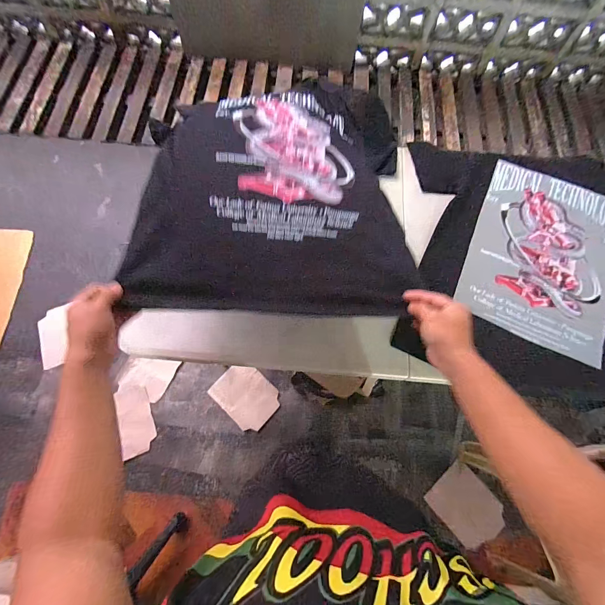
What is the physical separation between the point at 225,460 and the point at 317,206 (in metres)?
1.09

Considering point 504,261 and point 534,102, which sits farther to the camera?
point 534,102

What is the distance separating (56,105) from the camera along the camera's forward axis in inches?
74.42

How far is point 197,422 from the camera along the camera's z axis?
1.29 metres

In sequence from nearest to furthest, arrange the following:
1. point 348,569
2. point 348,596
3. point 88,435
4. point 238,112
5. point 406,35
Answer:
point 348,596 < point 348,569 < point 88,435 < point 238,112 < point 406,35

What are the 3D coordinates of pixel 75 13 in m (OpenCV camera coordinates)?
(-1.385, -1.768, 1.925)

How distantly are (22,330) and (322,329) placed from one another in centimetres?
158.0

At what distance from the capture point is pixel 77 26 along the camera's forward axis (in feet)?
6.52

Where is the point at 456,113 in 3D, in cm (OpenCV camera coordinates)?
(90.2, -110.7, 184.8)

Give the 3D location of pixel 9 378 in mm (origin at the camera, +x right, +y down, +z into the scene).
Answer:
(-1338, 348, 1436)

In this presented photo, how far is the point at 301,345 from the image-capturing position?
2.320 ft

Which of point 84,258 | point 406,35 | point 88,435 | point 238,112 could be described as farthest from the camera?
point 406,35

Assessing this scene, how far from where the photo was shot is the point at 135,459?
1220mm

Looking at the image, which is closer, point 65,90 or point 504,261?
point 504,261

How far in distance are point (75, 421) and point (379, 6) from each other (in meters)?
2.35

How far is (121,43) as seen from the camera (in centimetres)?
203.0

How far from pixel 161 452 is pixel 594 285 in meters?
1.47

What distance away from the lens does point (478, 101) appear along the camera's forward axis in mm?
1981

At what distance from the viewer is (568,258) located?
2.421 ft

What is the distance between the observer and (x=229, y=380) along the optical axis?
1.32 m

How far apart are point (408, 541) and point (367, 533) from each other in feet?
0.15

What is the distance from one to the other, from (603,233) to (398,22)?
1784 mm

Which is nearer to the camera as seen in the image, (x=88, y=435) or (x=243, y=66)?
(x=88, y=435)
